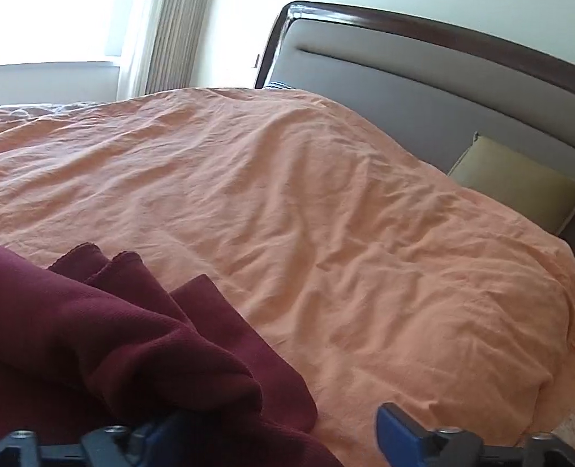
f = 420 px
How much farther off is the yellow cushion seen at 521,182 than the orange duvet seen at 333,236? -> The yellow cushion seen at 521,182 sits 46.8 cm further back.
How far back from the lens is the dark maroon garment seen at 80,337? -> That's 13.6 cm.
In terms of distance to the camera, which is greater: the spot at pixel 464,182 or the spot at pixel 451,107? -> The spot at pixel 451,107 is farther.
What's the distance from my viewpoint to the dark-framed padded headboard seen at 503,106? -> The depth is 115.0 cm.
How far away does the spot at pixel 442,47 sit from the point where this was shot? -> 130.3 cm, roughly.
